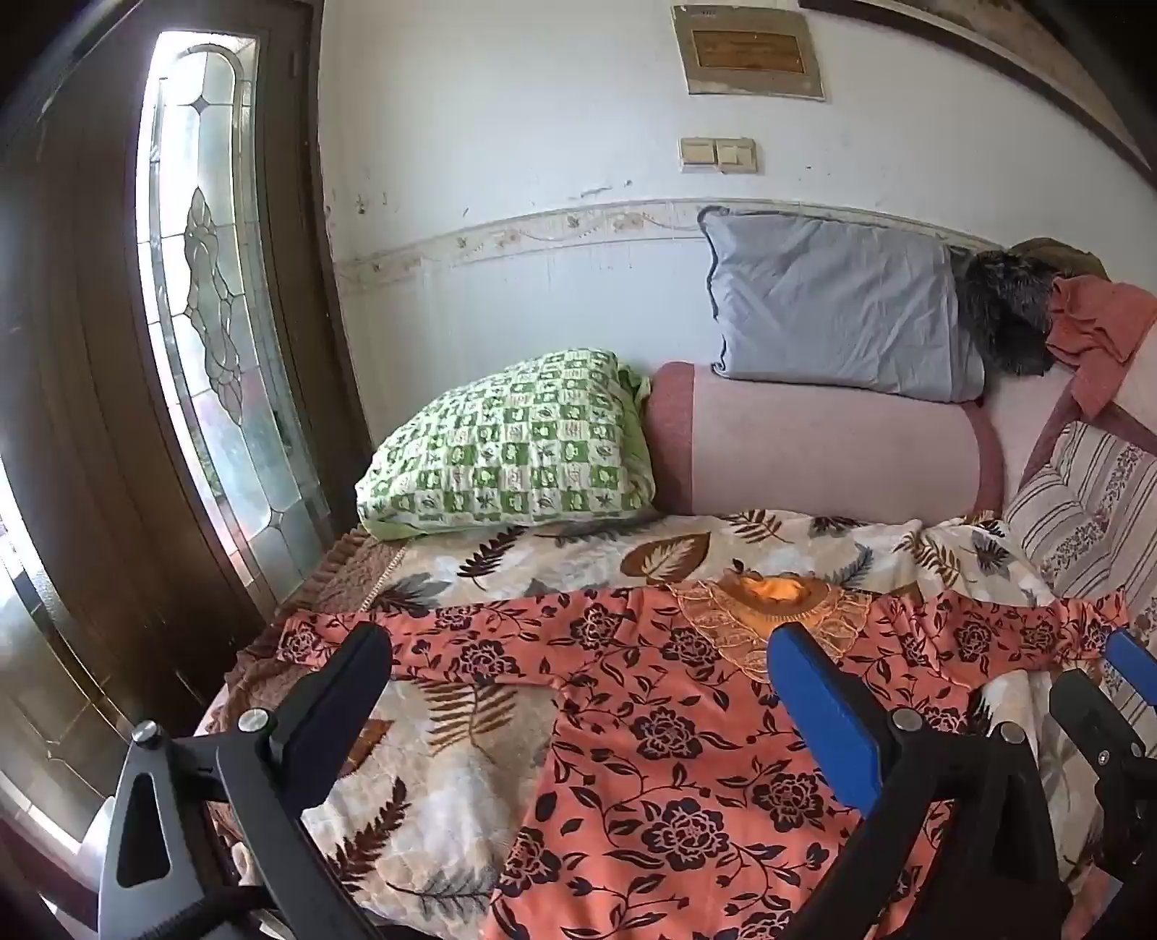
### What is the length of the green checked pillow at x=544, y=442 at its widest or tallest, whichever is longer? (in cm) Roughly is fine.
About 50 centimeters.

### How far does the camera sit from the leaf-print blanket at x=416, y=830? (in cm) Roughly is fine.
About 31 centimeters.

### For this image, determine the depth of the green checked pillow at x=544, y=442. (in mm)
About 709 millimeters.

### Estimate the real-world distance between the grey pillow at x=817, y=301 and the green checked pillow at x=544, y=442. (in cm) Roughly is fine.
About 60 centimeters.

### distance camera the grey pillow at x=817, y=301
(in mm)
About 717 millimeters.

